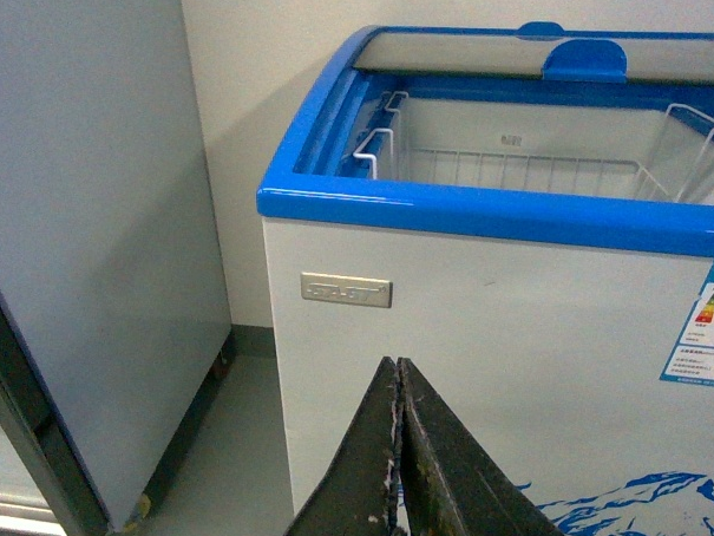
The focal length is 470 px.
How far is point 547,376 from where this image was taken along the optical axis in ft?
1.225

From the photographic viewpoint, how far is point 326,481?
0.213 feet

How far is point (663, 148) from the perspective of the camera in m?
0.708

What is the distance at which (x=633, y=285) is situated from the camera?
0.322 m

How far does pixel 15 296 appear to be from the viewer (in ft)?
1.731

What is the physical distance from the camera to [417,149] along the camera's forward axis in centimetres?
82.7

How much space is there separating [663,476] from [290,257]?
1.222ft

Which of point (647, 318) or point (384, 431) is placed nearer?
point (384, 431)

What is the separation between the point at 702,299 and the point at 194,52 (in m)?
0.858

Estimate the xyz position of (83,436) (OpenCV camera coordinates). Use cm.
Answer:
(-39.4, 24.2, 66.3)

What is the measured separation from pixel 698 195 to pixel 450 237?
0.465 m

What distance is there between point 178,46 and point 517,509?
0.927m

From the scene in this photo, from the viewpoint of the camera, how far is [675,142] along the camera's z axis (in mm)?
678

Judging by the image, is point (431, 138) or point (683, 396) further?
point (431, 138)

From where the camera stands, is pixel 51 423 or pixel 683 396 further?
pixel 51 423

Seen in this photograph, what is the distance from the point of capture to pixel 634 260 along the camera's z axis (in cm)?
31.3

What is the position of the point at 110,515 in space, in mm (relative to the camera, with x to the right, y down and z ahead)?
(-400, 400, 744)

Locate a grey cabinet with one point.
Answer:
(92, 223)
